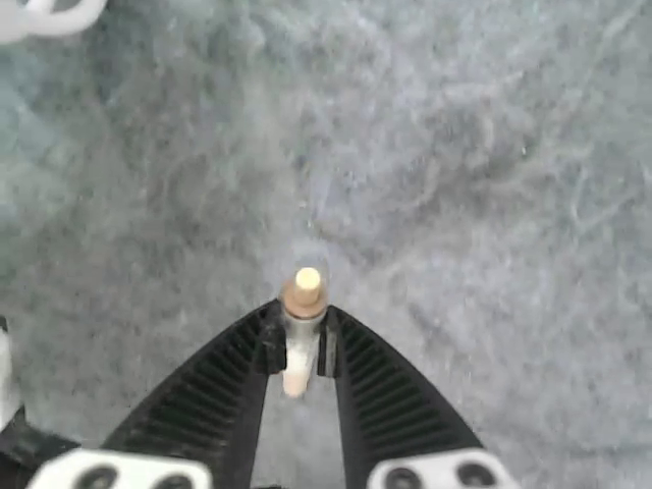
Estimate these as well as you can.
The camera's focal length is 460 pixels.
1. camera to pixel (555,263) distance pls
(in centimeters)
18.9 cm.
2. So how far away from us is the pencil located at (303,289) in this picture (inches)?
4.7 in.
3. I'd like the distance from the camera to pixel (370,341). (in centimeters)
11.9 cm.
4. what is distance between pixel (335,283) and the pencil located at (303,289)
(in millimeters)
78 mm.
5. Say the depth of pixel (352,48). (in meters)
0.155 m.
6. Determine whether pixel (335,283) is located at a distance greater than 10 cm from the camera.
Yes.
